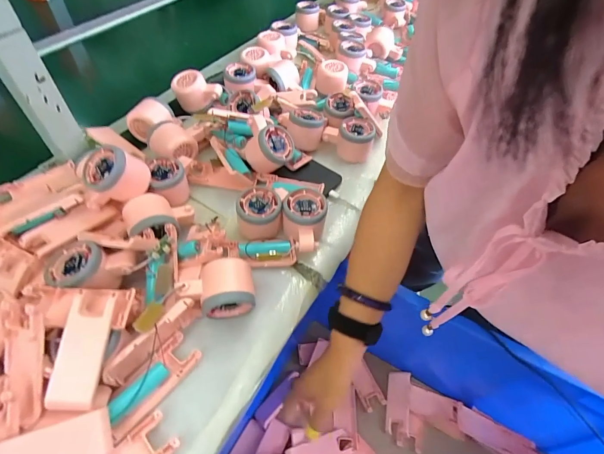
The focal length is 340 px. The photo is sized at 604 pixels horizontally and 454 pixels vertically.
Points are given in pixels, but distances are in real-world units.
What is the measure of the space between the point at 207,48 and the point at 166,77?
0.648ft

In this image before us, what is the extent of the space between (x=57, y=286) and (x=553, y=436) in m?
0.700

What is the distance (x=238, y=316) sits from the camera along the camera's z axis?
393mm

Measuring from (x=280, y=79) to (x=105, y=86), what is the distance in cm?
85.3

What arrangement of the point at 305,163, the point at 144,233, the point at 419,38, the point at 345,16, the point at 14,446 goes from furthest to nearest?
1. the point at 345,16
2. the point at 305,163
3. the point at 144,233
4. the point at 14,446
5. the point at 419,38

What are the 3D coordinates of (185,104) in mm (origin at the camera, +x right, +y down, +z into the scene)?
(-205, -214, 593)

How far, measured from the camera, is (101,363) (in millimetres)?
317

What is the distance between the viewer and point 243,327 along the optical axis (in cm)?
39.3

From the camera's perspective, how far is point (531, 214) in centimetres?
22.9

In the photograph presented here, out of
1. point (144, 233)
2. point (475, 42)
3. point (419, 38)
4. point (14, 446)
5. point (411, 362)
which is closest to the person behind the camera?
point (475, 42)

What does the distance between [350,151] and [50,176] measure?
45.3 cm

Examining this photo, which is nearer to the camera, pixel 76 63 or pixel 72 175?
pixel 72 175

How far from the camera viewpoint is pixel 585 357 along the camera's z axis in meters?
0.250

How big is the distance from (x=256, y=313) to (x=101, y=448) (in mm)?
183

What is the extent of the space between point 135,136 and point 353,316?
44.5cm

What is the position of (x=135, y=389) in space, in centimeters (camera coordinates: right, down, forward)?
(-16.2, 15.7, 32.8)

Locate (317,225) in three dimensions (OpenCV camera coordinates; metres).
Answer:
(0.019, -0.002, 0.430)

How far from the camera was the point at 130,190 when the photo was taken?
16.81 inches

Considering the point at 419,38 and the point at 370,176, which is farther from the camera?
the point at 370,176

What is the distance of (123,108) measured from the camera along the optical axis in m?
1.319

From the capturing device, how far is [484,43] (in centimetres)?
20.9

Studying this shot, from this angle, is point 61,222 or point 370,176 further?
point 370,176

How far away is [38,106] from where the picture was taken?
0.436 metres
